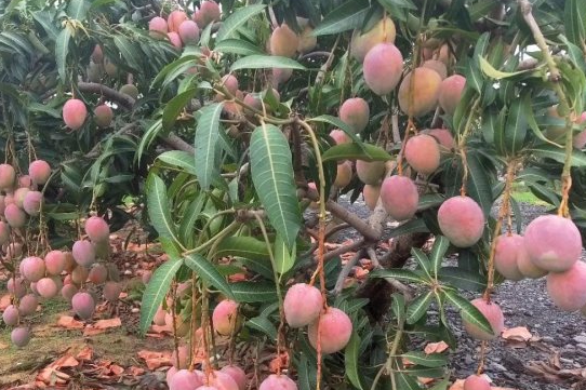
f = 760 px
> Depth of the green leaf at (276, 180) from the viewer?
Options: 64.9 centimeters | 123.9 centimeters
123.9 centimeters
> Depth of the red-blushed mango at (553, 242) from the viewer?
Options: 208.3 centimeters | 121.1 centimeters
121.1 centimeters
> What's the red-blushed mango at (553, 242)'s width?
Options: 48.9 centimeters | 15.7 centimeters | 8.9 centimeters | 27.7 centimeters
8.9 centimeters
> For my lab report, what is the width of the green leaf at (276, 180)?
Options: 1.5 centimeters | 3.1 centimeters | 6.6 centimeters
6.6 centimeters
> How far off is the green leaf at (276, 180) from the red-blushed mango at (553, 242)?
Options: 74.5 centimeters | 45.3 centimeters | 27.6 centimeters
45.3 centimeters
